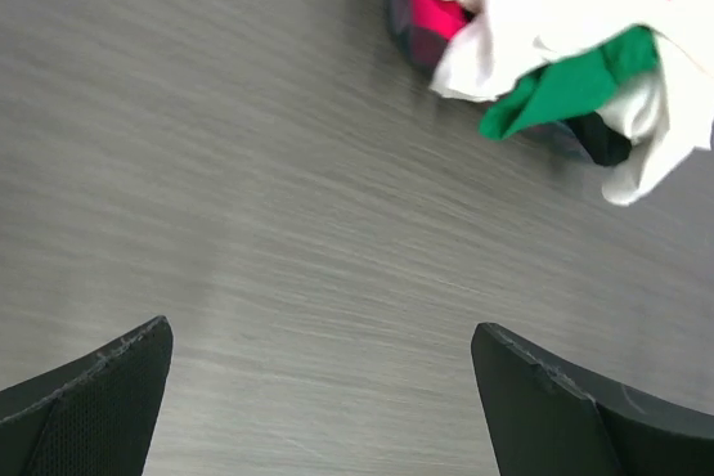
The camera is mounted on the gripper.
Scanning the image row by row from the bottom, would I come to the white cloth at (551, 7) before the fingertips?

No.

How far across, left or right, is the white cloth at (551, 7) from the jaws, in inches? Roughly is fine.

Right by 6 in.

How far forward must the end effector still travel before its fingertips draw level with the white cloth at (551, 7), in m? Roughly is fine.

Roughly 0.25 m.

